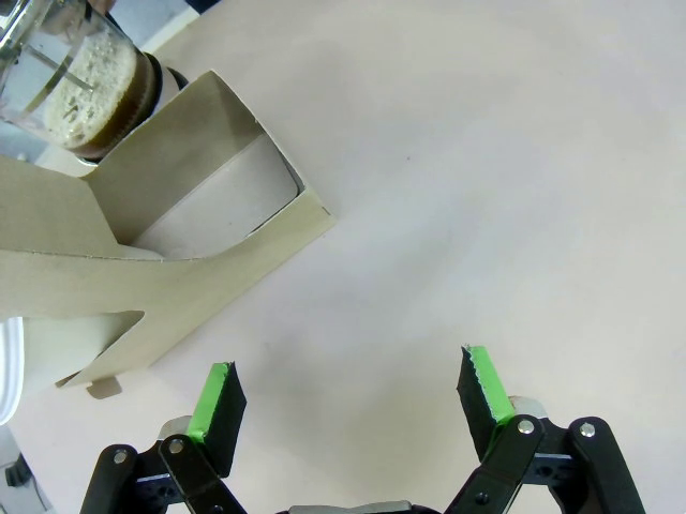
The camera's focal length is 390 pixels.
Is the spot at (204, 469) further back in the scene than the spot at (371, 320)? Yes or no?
No.
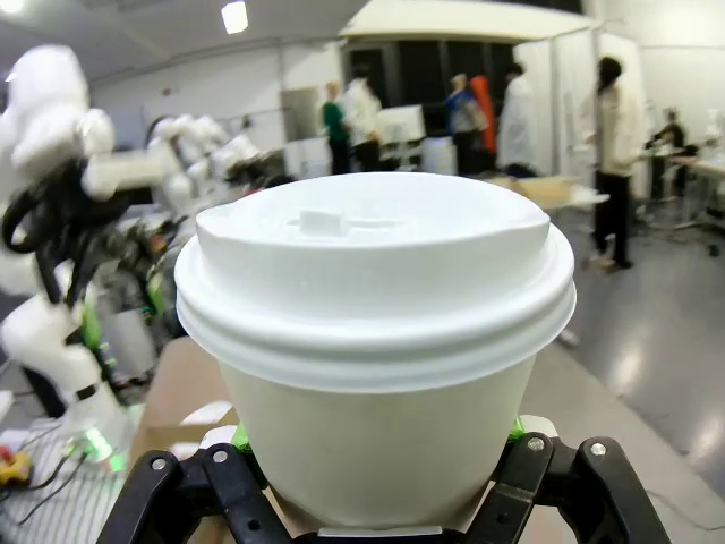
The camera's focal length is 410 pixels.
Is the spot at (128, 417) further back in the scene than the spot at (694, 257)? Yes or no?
No.
